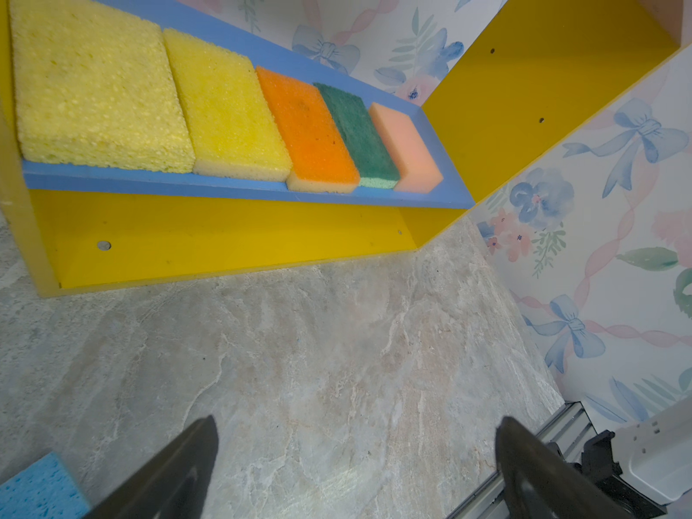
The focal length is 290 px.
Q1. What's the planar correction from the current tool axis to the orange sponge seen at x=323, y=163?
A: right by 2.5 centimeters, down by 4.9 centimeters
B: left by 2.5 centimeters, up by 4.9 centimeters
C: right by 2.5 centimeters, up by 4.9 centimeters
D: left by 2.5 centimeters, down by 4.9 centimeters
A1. B

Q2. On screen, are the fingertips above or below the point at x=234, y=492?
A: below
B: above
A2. B

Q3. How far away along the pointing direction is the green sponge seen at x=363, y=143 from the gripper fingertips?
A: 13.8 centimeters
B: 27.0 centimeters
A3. B

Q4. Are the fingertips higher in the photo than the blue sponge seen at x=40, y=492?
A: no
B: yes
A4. B

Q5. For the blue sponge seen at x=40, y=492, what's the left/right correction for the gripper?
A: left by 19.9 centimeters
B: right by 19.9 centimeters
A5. A

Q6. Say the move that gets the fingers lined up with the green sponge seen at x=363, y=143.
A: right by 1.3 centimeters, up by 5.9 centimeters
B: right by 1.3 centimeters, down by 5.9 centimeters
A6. A

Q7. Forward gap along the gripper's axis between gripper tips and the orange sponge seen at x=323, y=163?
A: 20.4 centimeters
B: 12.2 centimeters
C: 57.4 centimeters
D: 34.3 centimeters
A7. A

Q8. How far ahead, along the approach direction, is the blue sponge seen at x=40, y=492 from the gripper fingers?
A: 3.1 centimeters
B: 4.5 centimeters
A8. B

